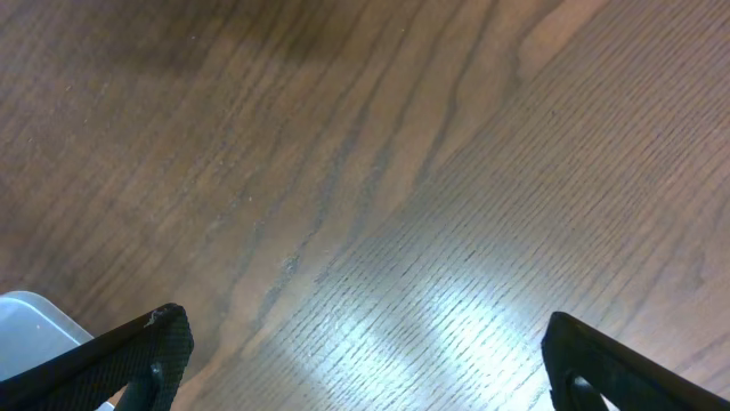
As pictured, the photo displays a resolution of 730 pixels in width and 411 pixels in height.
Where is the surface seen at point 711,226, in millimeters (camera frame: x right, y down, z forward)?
(215, 14, 225)

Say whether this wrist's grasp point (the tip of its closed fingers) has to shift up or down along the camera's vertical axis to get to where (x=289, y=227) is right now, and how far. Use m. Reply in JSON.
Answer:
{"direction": "up", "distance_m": 0.022}

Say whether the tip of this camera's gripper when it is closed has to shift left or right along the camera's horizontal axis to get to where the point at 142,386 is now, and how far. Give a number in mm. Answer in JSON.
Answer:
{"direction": "left", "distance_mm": 49}

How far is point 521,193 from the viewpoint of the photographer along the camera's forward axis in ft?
0.692

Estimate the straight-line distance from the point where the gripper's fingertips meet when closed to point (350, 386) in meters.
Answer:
0.155

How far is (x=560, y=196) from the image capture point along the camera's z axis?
21.3 centimetres

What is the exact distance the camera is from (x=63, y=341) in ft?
0.667

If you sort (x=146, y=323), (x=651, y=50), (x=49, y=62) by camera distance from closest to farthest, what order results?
(x=146, y=323) → (x=49, y=62) → (x=651, y=50)

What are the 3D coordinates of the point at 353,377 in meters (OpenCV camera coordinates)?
(-0.005, 0.107, 0.227)

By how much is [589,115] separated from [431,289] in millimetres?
132

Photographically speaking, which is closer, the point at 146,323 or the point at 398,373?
the point at 146,323

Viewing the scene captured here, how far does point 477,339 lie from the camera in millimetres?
228

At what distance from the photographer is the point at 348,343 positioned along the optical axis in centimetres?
22.2

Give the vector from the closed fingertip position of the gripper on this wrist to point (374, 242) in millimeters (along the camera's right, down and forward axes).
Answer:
(8, -13, 115)

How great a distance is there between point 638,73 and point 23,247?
345mm

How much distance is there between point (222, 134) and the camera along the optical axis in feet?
0.627

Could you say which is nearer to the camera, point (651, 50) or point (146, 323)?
point (146, 323)

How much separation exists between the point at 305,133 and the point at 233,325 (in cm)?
11.8

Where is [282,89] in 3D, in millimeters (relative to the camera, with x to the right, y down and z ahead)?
(-41, -58, 189)

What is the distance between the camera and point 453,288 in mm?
220

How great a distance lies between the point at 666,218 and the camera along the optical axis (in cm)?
22.2

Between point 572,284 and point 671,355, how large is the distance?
0.307 feet

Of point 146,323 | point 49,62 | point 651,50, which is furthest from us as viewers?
point 651,50

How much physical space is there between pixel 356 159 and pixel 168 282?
12.5 cm

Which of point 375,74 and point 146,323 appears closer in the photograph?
point 146,323

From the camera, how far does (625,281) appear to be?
228mm

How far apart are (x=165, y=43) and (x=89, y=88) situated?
0.145 feet
